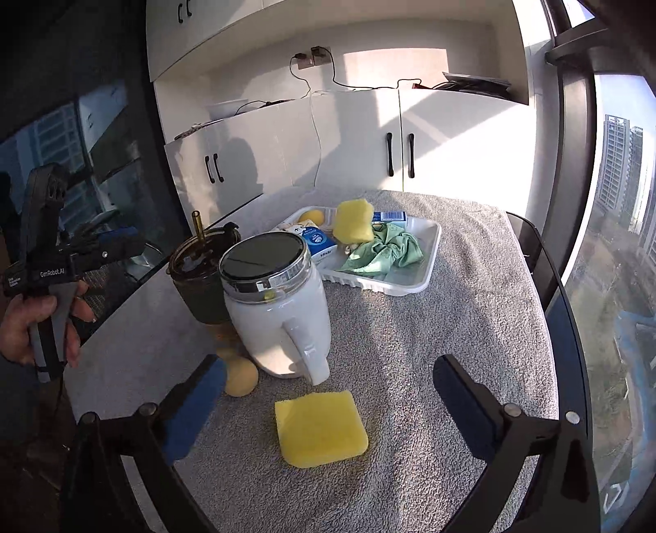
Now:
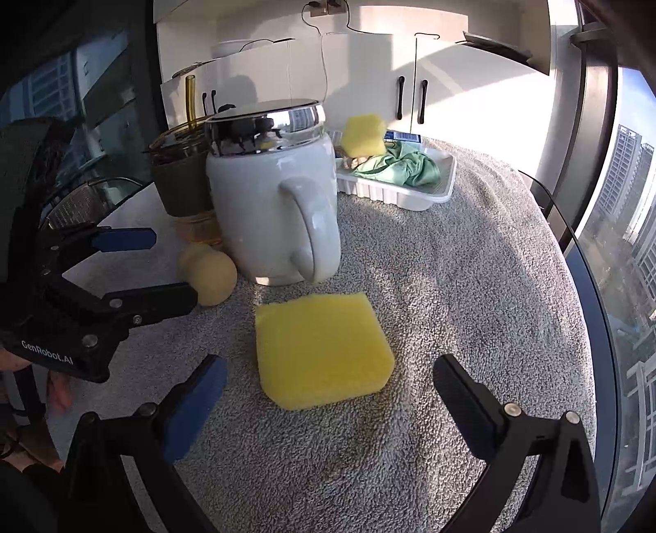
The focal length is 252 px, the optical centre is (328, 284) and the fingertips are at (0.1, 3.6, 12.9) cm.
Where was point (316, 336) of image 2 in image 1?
[316, 424]
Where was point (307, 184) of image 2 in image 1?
[301, 325]
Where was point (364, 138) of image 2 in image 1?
[353, 227]
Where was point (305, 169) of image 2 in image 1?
[300, 310]
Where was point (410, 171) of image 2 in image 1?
[395, 255]
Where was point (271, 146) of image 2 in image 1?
[274, 294]
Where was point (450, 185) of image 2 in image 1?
[431, 265]
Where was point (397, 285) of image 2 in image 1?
[379, 373]
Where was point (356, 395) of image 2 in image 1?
[346, 458]
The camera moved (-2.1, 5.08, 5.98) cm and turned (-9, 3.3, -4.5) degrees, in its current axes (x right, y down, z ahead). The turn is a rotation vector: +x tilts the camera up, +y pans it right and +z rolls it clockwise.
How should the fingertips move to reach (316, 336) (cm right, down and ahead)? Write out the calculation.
Match in image 1: (316, 424)
Lens distortion: too large to triangulate
Depth ~ 12.4 cm
Right of the camera = (x - centre x) * depth / focal length = (316 - 328) * 12.4 / 252 = -0.6 cm
Down from the camera = (y - centre y) * depth / focal length = (336 - 284) * 12.4 / 252 = 2.6 cm
Offset = (right, down, depth) - fingertips = (-0.6, 2.6, 12.4) - (0.1, 3.6, 12.9) = (-0.7, -1.0, -0.5) cm
Is that point where the fingertips would close? maybe
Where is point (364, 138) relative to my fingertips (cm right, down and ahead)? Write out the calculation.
Match in image 1: (353, 227)
Lens distortion: too large to triangulate
Depth ~ 27.4 cm
Right of the camera ~ 4.5 cm
Down from the camera ~ -18.3 cm
Offset = (right, down, depth) - fingertips = (4.5, -18.3, 27.4) - (0.1, 3.6, 12.9) = (4.4, -21.9, 14.5) cm
Is that point where the fingertips would close? no
